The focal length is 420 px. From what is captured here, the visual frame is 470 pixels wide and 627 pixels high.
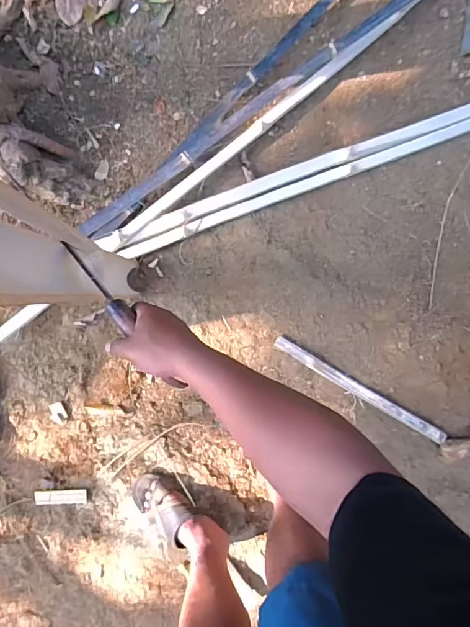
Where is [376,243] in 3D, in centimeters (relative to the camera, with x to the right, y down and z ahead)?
(36.3, -17.9, 107.3)

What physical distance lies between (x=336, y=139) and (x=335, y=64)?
17.5 cm

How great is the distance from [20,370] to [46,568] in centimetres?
51.8

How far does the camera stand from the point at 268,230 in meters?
1.071

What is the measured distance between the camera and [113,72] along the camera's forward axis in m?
1.078

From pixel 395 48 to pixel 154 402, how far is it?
111.1cm

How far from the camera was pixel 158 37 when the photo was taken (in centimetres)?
106.8

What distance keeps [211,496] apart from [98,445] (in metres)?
0.315

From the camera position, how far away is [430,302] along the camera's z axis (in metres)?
1.087

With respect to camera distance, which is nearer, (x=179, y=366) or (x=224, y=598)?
(x=179, y=366)

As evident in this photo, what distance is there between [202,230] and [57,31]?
624mm

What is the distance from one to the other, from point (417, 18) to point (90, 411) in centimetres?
131.7

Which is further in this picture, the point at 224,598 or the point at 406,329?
the point at 406,329

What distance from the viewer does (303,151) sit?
1089 millimetres

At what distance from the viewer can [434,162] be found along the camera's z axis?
3.595 feet

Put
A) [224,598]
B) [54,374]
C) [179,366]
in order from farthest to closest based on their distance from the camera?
[54,374], [224,598], [179,366]

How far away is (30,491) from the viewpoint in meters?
1.074

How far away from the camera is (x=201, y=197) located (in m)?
1.079

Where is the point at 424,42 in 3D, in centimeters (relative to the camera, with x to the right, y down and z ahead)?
(49.5, -70.7, 109.3)

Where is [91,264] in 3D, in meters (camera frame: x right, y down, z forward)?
(-0.227, -0.077, 0.663)

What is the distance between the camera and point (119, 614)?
1.083m

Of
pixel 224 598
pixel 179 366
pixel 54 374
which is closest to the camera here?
pixel 179 366

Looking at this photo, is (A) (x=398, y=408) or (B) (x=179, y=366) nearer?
(B) (x=179, y=366)
